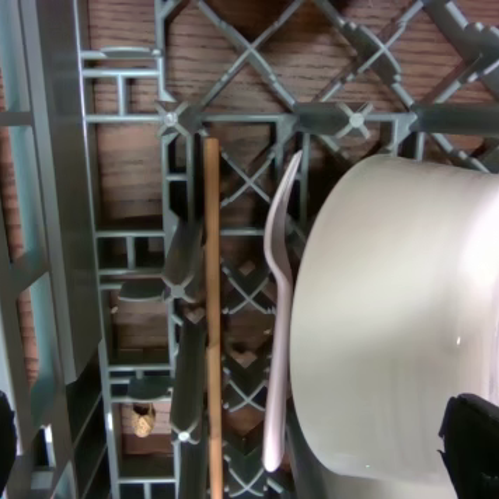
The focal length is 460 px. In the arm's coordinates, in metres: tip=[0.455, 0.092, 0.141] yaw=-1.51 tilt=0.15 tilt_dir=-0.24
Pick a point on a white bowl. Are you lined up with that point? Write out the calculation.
White bowl: at (424, 306)
Where the gripper would land: (218, 253)
Offset right in the picture ≈ 0.052 m
Offset up in the picture ≈ 0.013 m (measured in the arm's xy plane; from this camera angle, the point appears below the landing spot)
Picture right, in the arm's axes = (cos(yaw), sin(yaw)) = (cos(-1.51), sin(-1.51)) = (0.061, -0.998)
Picture up, in the arm's axes = (-sin(yaw), cos(yaw)) = (0.998, 0.061)
Move = offset right × picture right + offset up × picture up = 0.052 × (0.061, -0.998) + 0.013 × (0.998, 0.061) = (0.016, -0.051) m
Goal = tip + move = (0.455, 0.092) + (0.016, -0.051) = (0.471, 0.041) m
Distance to move = √(0.016² + (-0.051)²) = 0.053 m
Lined up (within 0.02 m)? 0.053 ≥ 0.02, so no
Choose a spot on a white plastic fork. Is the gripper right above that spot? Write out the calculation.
White plastic fork: at (275, 230)
Where the gripper would land: (218, 253)
Offset right in the picture ≈ 0.024 m
Offset up in the picture ≈ 0.013 m
Picture right, in the arm's axes = (cos(yaw), sin(yaw)) = (cos(-1.51), sin(-1.51)) = (0.061, -0.998)
Picture up, in the arm's axes = (-sin(yaw), cos(yaw)) = (0.998, 0.061)
Move = offset right × picture right + offset up × picture up = 0.024 × (0.061, -0.998) + 0.013 × (0.998, 0.061) = (0.014, -0.023) m
Goal = tip + move = (0.455, 0.092) + (0.014, -0.023) = (0.469, 0.069) m
Distance to move = √(0.014² + (-0.023)²) = 0.027 m
Lined up (within 0.02 m)? 0.027 ≥ 0.02, so no
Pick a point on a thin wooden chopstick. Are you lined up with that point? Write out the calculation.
Thin wooden chopstick: at (212, 146)
Where the gripper would land: (218, 253)
Offset right in the picture ≈ -0.003 m
Offset up in the picture ≈ 0.047 m
Picture right, in the arm's axes = (cos(yaw), sin(yaw)) = (cos(-1.51), sin(-1.51)) = (0.061, -0.998)
Picture up, in the arm's axes = (-sin(yaw), cos(yaw)) = (0.998, 0.061)
Move = offset right × picture right + offset up × picture up = -0.003 × (0.061, -0.998) + 0.047 × (0.998, 0.061) = (0.047, 0.006) m
Goal = tip + move = (0.455, 0.092) + (0.047, 0.006) = (0.502, 0.098) m
Distance to move = √(0.047² + 0.006²) = 0.047 m
Lined up (within 0.02 m)? 0.047 ≥ 0.02, so no
